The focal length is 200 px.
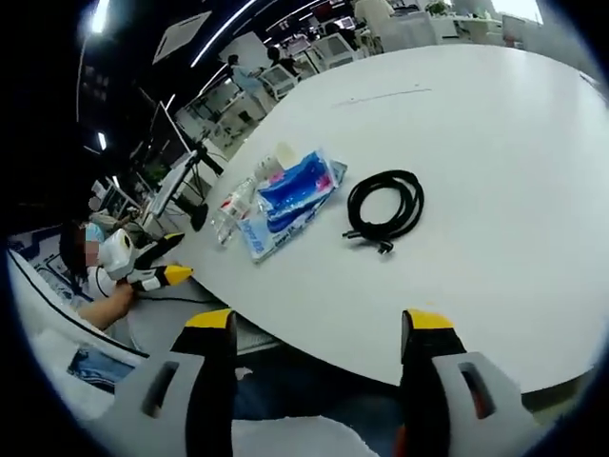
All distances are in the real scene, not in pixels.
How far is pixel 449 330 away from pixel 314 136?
493 millimetres

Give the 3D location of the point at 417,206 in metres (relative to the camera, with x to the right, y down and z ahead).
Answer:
(0.131, -0.021, 0.234)

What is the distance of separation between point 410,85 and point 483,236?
0.463 meters

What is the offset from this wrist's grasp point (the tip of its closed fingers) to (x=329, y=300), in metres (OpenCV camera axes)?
(0.007, 0.038, 0.102)

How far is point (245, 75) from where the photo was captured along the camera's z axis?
8.960 ft

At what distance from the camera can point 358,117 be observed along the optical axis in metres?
0.426

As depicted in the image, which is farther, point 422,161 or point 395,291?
point 422,161

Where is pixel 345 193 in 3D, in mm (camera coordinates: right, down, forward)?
(49, -46, 312)

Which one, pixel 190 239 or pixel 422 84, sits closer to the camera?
pixel 422 84

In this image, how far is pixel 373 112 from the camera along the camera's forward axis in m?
0.406

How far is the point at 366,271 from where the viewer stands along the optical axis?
8.89 inches

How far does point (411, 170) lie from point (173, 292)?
0.551 m

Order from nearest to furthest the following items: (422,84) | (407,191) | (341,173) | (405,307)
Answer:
1. (405,307)
2. (407,191)
3. (341,173)
4. (422,84)

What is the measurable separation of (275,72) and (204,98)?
3013mm

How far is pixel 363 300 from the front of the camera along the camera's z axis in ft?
0.685

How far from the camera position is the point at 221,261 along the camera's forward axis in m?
0.395

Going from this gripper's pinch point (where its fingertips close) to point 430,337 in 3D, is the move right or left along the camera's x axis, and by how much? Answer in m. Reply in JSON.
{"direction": "right", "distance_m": 0.040}

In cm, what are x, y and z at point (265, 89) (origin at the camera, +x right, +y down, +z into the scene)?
(-91.1, -245.1, 301.9)

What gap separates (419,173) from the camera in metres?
0.257

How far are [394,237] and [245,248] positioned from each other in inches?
10.69

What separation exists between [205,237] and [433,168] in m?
0.555

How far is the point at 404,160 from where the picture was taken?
11.19 inches

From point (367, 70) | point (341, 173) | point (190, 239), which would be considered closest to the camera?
point (341, 173)

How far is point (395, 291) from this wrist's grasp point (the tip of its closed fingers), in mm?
102

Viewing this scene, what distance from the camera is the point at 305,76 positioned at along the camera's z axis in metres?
2.474

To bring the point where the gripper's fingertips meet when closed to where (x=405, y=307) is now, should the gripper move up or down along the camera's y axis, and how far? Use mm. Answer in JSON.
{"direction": "down", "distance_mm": 32}

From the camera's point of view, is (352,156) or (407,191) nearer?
(407,191)
